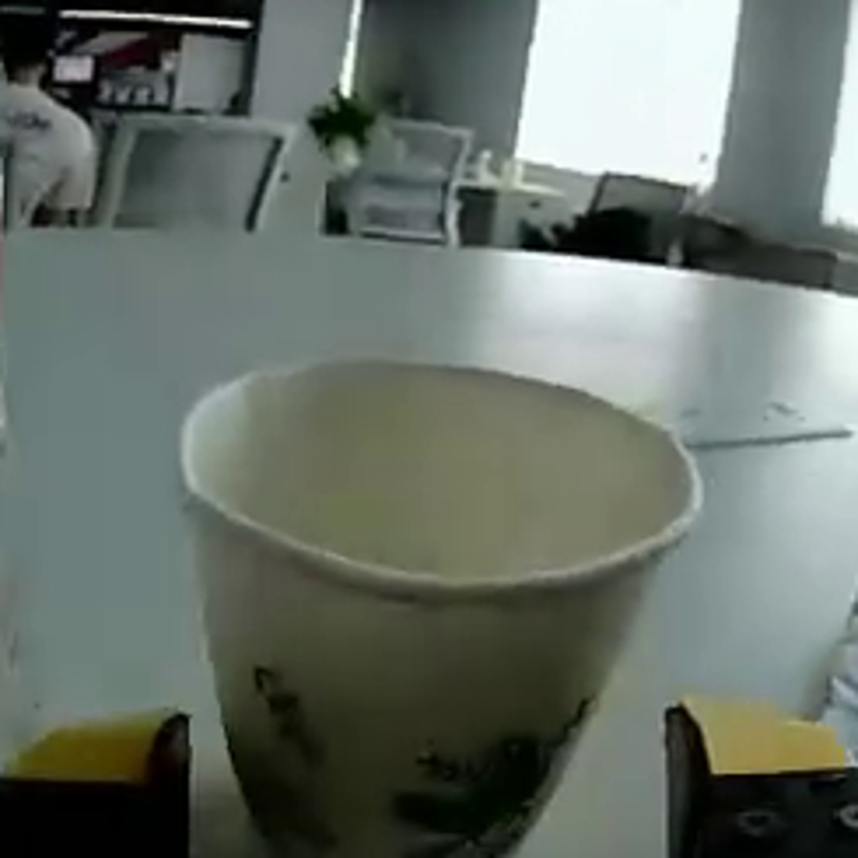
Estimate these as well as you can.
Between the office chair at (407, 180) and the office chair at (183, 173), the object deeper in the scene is the office chair at (407, 180).
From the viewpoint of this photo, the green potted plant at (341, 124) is 3304 mm away.
